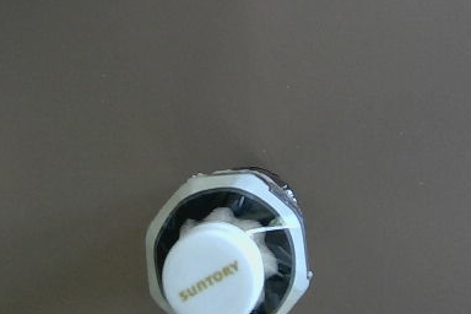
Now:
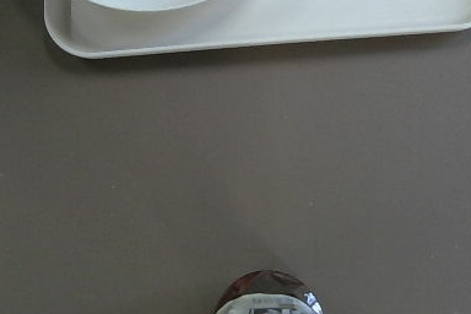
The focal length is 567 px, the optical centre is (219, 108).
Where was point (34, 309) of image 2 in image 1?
[34, 187]
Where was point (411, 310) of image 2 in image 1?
[379, 181]
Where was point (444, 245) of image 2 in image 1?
[412, 122]
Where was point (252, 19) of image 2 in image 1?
out of view
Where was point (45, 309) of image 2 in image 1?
[44, 186]
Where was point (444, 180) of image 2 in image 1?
[414, 62]
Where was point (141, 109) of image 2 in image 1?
[128, 2]
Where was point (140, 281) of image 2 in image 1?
[130, 160]
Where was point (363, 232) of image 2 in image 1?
[337, 112]
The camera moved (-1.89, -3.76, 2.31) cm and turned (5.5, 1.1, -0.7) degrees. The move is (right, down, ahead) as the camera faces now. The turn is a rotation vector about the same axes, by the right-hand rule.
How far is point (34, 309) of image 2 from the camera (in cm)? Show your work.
In image 1: (34, 187)
Lens distortion: small
Corrected for the turn = (34, 187) rotated by (-5.5, -1.1, 0.7) degrees = (17, 242)
Parallax in y = 242 - 309 = -67 px
Pixels from centre = 242 - 108 = 134 px
Depth = (focal length · move down - pixels from centre · move ahead) / parallax = (567 · (-3.76) - 134 · 2.31) / (-67) = (-2131.92 - 309.54) / (-67) = -2441.46 / (-67) = 36.4 cm
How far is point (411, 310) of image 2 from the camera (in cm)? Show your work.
In image 1: (379, 181)
Lens distortion: small
Corrected for the turn = (379, 181) rotated by (-5.5, -1.1, 0.7) degrees = (369, 239)
Parallax in y = 239 - 310 = -71 px
Pixels from centre = 239 - 108 = 131 px
Depth = (focal length · move down - pixels from centre · move ahead) / parallax = (567 · (-3.76) - 131 · 2.31) / (-71) = (-2131.92 - 302.61) / (-71) = -2434.53 / (-71) = 34.3 cm
